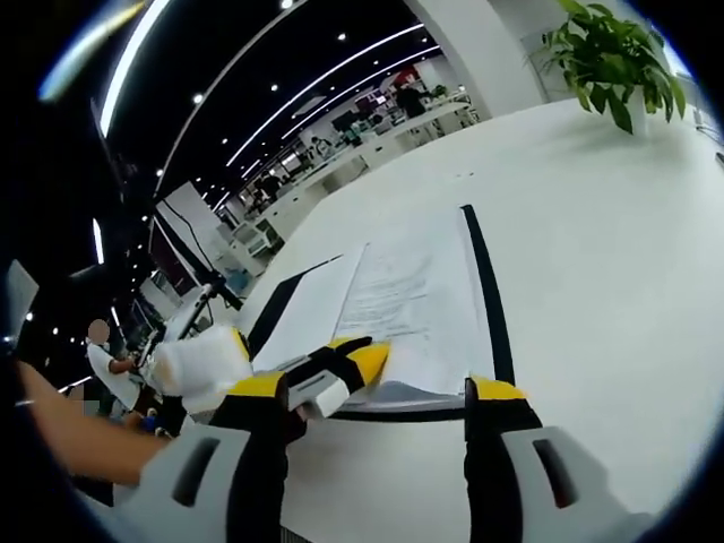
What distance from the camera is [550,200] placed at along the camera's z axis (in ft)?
0.83

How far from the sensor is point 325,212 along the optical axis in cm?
90.8

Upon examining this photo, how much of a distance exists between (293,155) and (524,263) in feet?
20.49

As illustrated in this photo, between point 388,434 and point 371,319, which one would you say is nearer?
point 388,434

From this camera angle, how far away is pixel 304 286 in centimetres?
47.9

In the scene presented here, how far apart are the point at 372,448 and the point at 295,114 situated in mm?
6758

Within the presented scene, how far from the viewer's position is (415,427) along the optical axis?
0.539ft

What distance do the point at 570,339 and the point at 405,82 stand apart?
666.8 cm

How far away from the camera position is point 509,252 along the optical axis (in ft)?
0.79

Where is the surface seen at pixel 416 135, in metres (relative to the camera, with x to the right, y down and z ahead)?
(0.849, -2.688, 3.867)

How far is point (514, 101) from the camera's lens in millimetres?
1679

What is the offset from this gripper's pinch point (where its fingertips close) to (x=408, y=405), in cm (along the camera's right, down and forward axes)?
(2.6, 4.1, 4.7)

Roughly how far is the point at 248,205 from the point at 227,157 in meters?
1.39

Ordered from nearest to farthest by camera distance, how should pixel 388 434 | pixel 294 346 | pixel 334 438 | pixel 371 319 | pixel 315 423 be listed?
pixel 388 434 < pixel 334 438 < pixel 315 423 < pixel 371 319 < pixel 294 346

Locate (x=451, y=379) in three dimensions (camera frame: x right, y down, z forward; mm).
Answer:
(62, 79, 166)

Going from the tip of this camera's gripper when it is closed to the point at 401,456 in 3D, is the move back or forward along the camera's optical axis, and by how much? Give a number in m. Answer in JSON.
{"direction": "forward", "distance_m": 0.024}

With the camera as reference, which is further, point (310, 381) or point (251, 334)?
point (251, 334)

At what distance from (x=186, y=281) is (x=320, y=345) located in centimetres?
52.2

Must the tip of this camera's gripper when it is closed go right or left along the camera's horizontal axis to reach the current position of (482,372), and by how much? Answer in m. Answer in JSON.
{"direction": "right", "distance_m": 0.079}

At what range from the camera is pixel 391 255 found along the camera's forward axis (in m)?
0.36

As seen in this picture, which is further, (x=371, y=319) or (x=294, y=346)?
(x=294, y=346)

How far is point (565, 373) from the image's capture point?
0.12 metres

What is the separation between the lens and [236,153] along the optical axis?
179.76 inches

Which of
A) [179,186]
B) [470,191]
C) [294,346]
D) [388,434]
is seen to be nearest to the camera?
[388,434]

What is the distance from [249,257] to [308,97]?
444.6cm

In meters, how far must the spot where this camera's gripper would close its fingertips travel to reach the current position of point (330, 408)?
0.06

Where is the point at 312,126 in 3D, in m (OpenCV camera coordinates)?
(-1.552, -4.003, 5.243)
